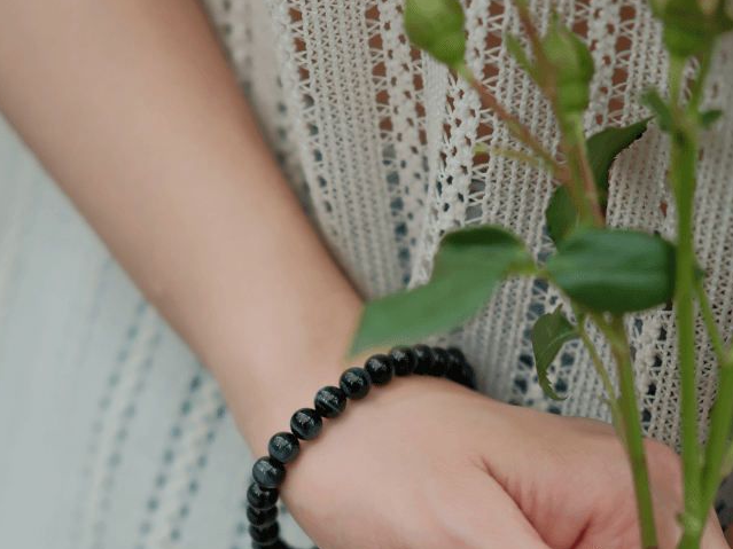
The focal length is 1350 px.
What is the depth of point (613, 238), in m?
0.365
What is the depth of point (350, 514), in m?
0.533
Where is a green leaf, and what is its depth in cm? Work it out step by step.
Location: (443, 290)
Opposite edges: (346, 357), (521, 240)
Size in the image = sqrt((521 - 346)^2 + (357 - 240)^2) = 211 px
Real size ≈ 5.6 cm
Distance from the camera = focal length * real size / size in the image = 1350 * 5.6 / 211 = 35.8 cm
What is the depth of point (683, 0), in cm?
34.1
